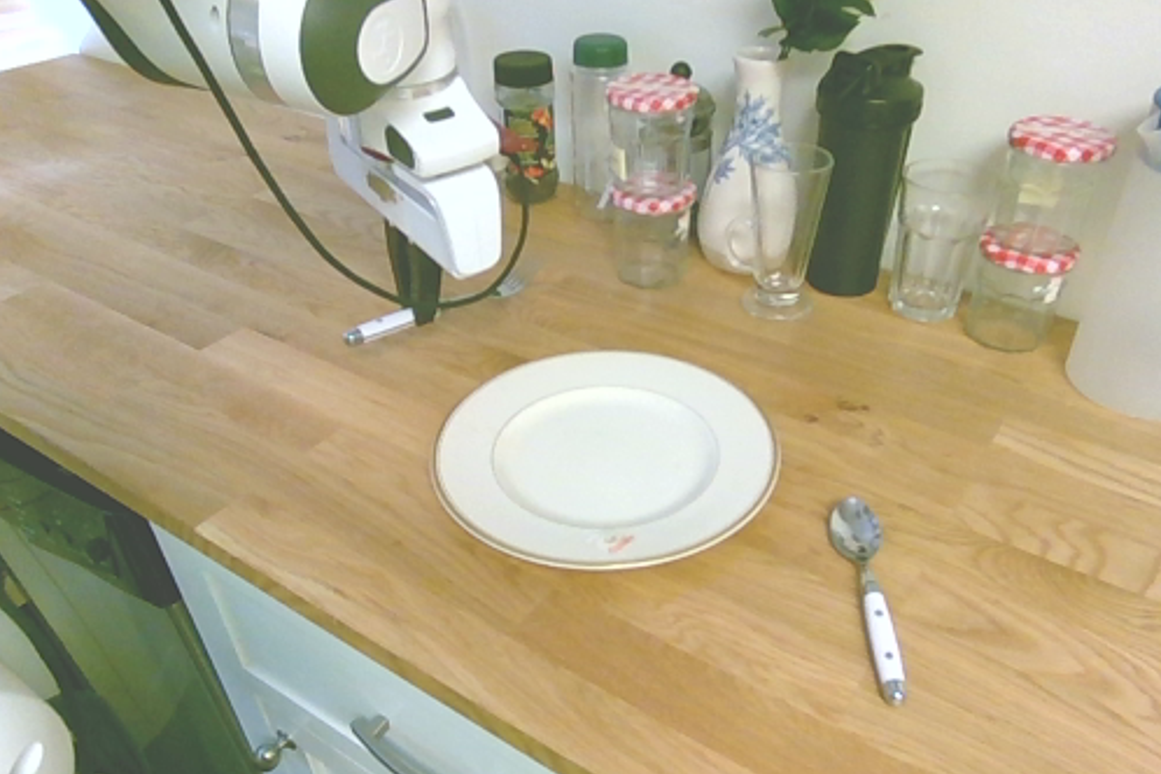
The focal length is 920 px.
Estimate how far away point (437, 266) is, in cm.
73.2
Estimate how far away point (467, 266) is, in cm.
64.3
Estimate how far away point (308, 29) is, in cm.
48.5
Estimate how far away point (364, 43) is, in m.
0.505
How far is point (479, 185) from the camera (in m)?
0.622
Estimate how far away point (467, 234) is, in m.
0.629
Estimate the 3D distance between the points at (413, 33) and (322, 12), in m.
0.067
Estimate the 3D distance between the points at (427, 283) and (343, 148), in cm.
12.0
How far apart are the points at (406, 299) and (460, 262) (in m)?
0.139
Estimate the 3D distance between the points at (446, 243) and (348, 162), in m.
0.144
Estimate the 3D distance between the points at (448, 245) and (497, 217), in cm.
3.9
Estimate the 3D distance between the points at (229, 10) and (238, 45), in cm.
1.7
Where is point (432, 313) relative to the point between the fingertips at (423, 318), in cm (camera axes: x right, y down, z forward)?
1.0, -0.3, -0.9
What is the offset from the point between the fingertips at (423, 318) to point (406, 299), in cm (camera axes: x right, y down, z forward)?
-1.0, -1.3, -1.8
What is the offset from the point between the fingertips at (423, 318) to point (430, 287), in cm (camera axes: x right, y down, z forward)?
1.3, -2.0, -3.4
